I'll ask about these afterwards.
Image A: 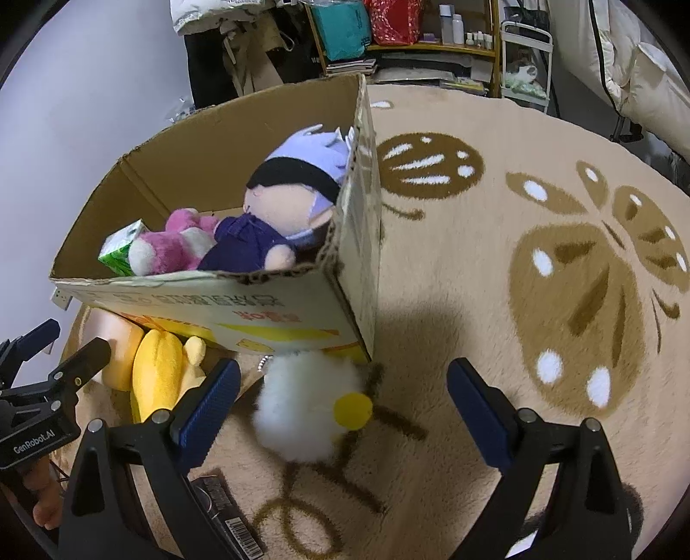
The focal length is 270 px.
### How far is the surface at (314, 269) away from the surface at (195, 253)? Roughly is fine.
About 11 cm.

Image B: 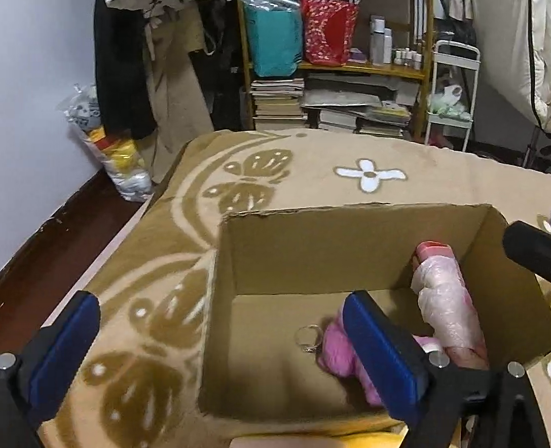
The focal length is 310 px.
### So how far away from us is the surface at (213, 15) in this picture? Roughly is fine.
About 99 cm.

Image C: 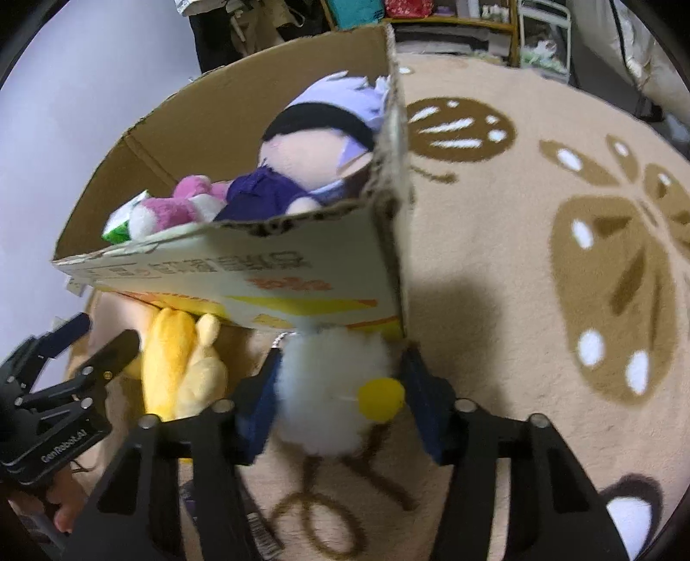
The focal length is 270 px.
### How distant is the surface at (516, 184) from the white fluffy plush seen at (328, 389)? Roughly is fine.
About 18 cm.

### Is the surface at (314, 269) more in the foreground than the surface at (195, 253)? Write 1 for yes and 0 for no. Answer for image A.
1

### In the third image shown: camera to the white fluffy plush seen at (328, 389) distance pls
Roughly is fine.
About 9 cm.

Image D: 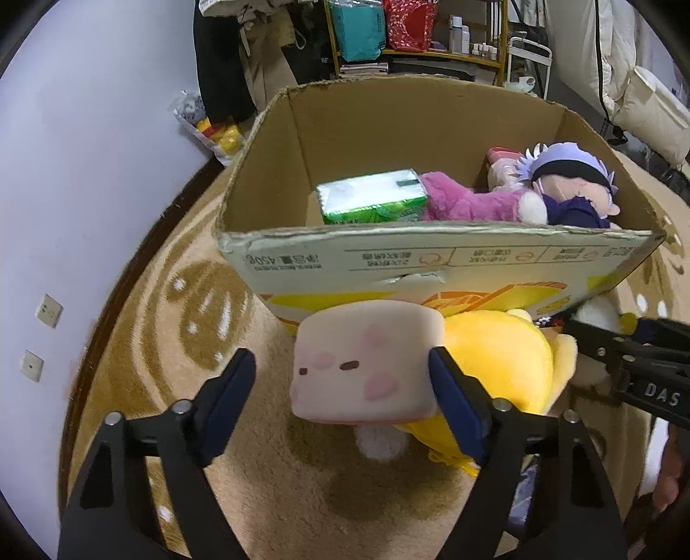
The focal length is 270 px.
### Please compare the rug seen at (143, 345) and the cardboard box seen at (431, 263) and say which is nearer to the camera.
The cardboard box.

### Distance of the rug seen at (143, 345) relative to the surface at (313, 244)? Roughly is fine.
About 22 cm.

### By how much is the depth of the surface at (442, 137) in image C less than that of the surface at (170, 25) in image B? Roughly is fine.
64 cm.

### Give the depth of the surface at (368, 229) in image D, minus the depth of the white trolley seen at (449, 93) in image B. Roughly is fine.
-91 cm.

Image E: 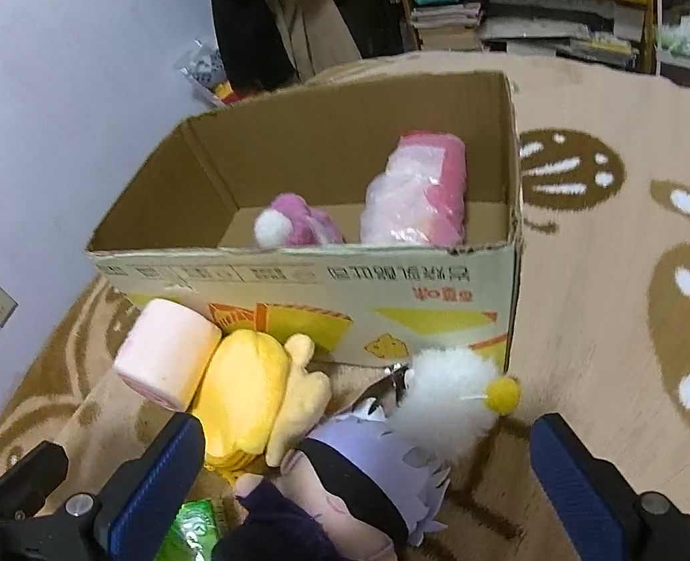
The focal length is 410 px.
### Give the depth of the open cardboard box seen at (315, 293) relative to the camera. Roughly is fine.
About 18 cm.

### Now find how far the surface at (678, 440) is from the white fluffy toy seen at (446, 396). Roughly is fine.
About 14 cm.

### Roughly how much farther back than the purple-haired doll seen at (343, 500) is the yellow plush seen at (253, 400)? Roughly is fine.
About 3 cm.

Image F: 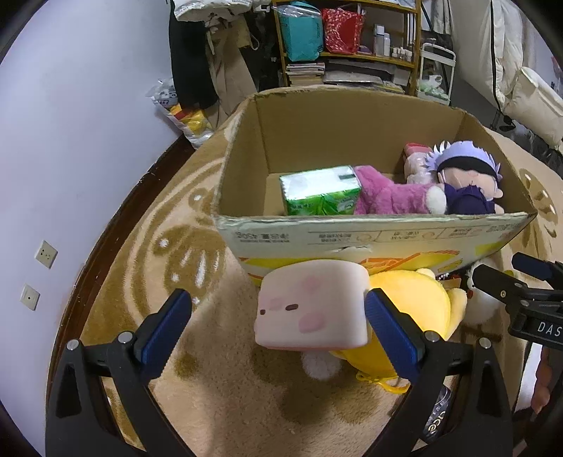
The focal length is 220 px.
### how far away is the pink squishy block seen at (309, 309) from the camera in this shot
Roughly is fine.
About 11 cm.

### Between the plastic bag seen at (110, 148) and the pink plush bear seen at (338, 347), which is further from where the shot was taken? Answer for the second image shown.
The plastic bag.

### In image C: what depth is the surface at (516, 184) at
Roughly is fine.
About 15 cm.

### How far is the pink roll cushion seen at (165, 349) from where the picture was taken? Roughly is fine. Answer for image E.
About 21 cm.

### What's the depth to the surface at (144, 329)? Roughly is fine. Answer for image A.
About 16 cm.

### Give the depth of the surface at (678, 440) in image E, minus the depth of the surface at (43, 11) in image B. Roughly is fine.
-49 cm.

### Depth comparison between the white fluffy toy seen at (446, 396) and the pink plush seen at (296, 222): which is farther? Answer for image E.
The pink plush.

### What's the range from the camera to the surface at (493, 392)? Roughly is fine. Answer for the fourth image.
About 10 cm.

